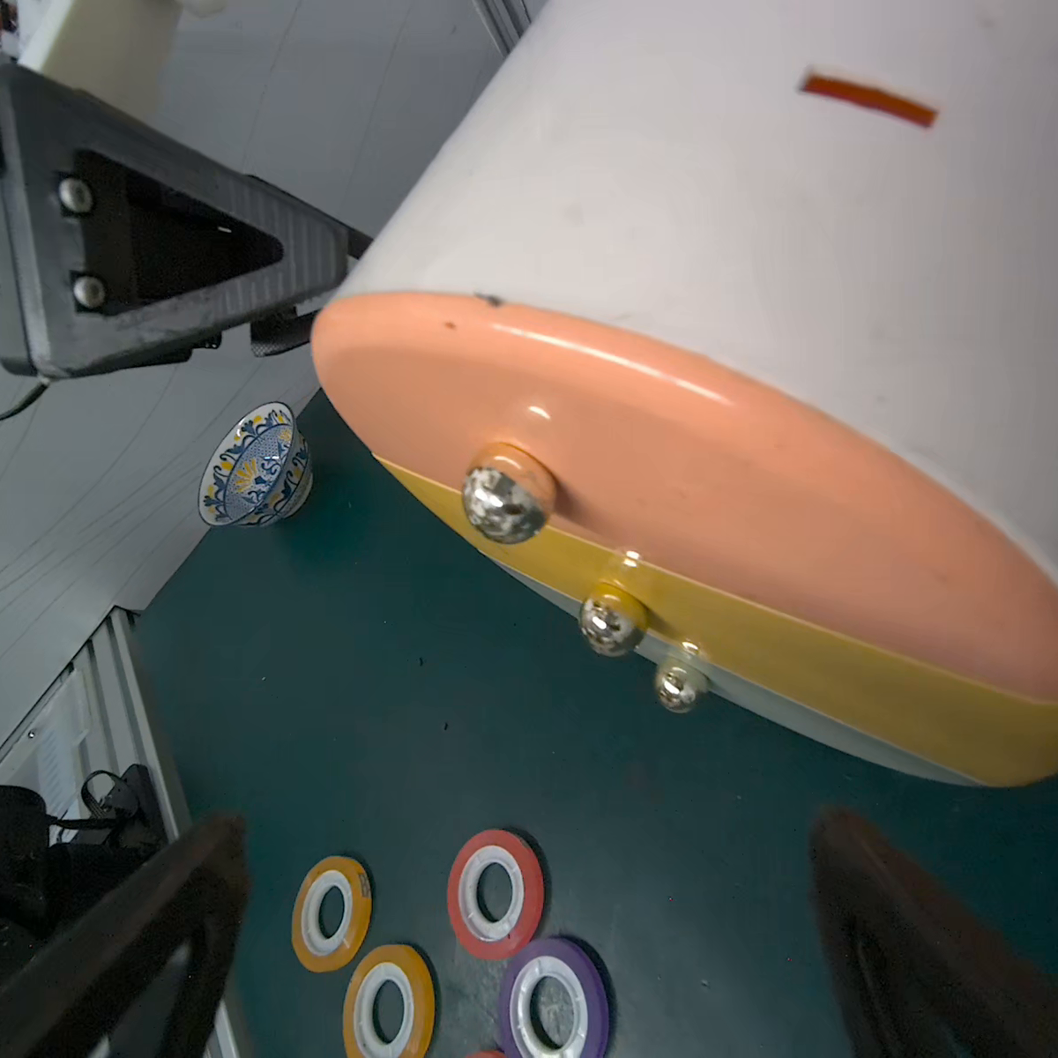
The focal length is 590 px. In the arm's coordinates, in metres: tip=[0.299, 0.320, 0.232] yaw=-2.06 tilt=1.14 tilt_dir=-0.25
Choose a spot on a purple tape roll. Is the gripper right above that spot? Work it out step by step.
Purple tape roll: pixel (551, 957)
Where the gripper would land: (756, 935)
Error right in the image ≈ -0.095 m
Error up in the image ≈ -0.007 m
Image right, in the arm's axes = (cos(yaw), sin(yaw)) = (cos(-2.06), sin(-2.06)) = (-0.470, -0.883)
Image up, in the arm's axes = (-sin(yaw), cos(yaw)) = (0.883, -0.470)
Move = error right × image right + error up × image up = -0.095 × (-0.470, -0.883) + (-0.007) × (0.883, -0.470) = (0.038, 0.087) m
Target = tip + move = (0.299, 0.320) + (0.038, 0.087) = (0.337, 0.407) m
Distance to move = √(0.038² + 0.087²) = 0.095 m
Lined up (within 0.02 m)? 0.095 ≥ 0.02, so no
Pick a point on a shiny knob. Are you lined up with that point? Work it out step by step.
Shiny knob: pixel (504, 490)
Where the gripper would land: (756, 935)
Error right in the image ≈ 0.004 m
Error up in the image ≈ 0.056 m
Image right, in the arm's axes = (cos(yaw), sin(yaw)) = (cos(-2.06), sin(-2.06)) = (-0.470, -0.883)
Image up, in the arm's axes = (-sin(yaw), cos(yaw)) = (0.883, -0.470)
Move = error right × image right + error up × image up = 0.004 × (-0.470, -0.883) + 0.056 × (0.883, -0.470) = (0.048, -0.030) m
Target = tip + move = (0.299, 0.320) + (0.048, -0.030) = (0.347, 0.290) m
Distance to move = √(0.048² + (-0.030)²) = 0.057 m
Lined up (within 0.02 m)? 0.057 ≥ 0.02, so no
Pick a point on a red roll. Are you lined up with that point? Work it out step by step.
Red roll: pixel (498, 938)
Where the gripper would land: (756, 935)
Error right in the image ≈ -0.124 m
Error up in the image ≈ 0.000 m
Image right, in the arm's axes = (cos(yaw), sin(yaw)) = (cos(-2.06), sin(-2.06)) = (-0.470, -0.883)
Image up, in the arm's axes = (-sin(yaw), cos(yaw)) = (0.883, -0.470)
Move = error right × image right + error up × image up = -0.124 × (-0.470, -0.883) + 0.000 × (0.883, -0.470) = (0.058, 0.109) m
Target = tip + move = (0.299, 0.320) + (0.058, 0.109) = (0.357, 0.429) m
Distance to move = √(0.058² + 0.109²) = 0.123 m
Lined up (within 0.02 m)? 0.123 ≥ 0.02, so no
